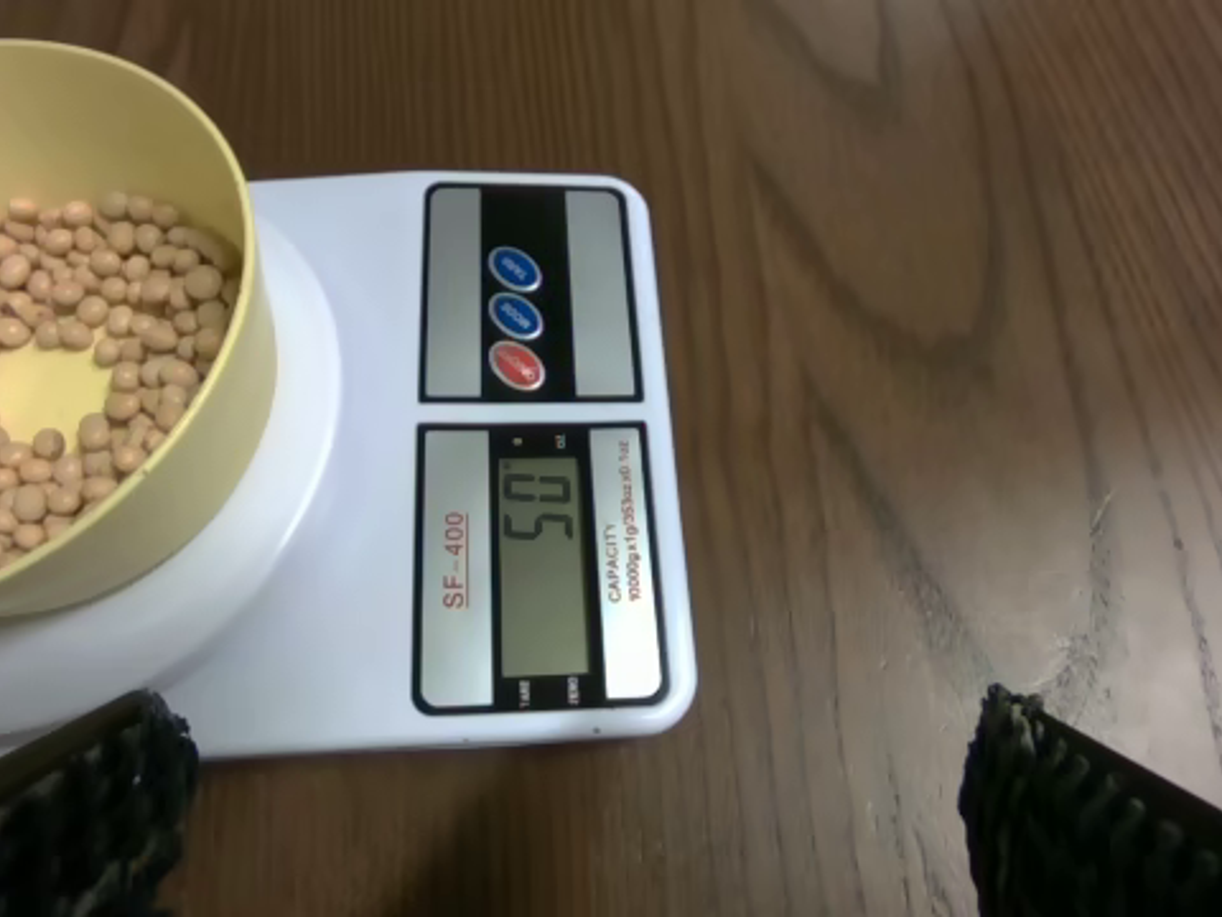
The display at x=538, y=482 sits 19.9 cm from the camera.
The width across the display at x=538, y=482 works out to 1.9 cm.
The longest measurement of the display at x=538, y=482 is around 5.0 cm.
